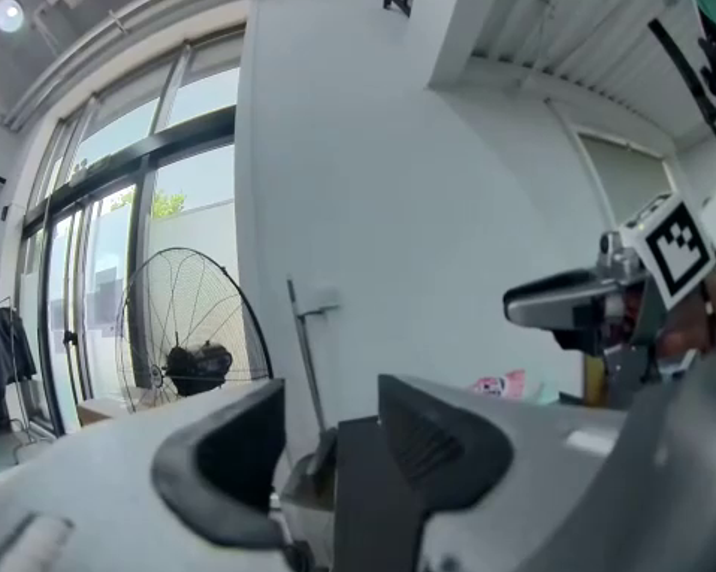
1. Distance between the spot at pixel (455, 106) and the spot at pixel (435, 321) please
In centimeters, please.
121.3 centimeters
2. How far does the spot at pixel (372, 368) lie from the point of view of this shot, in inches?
35.4 inches
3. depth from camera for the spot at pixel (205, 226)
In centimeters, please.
118.3 centimeters
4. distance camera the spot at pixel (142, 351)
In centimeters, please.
100.0 centimeters
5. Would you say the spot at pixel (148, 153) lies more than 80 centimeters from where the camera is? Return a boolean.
true
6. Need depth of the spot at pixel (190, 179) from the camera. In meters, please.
1.216 meters
